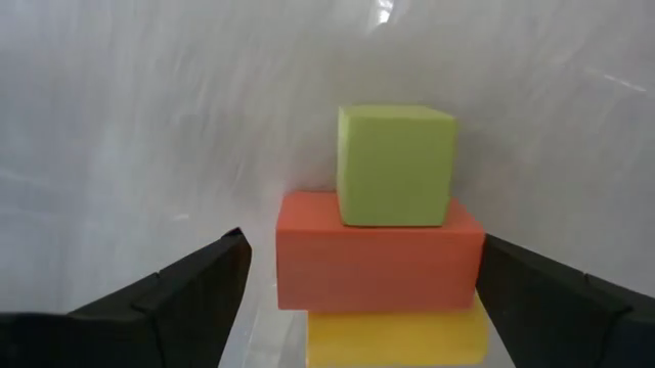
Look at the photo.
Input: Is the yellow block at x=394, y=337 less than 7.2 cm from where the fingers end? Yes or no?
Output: yes
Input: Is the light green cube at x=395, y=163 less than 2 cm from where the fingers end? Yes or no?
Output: no
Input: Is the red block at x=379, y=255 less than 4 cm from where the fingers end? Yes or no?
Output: yes
